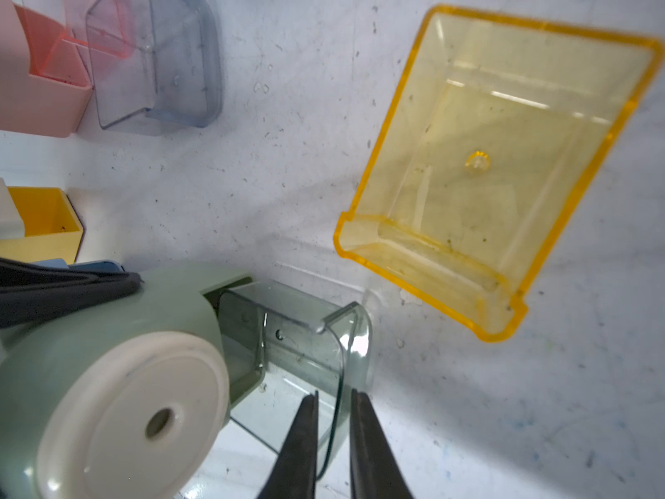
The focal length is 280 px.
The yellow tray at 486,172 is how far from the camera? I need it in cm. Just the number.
8.7

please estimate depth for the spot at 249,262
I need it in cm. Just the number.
14.2

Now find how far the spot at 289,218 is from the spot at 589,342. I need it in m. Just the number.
0.111

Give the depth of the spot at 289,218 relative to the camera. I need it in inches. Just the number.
5.0

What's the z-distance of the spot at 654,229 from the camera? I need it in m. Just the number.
0.071

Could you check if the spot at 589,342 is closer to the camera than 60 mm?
no

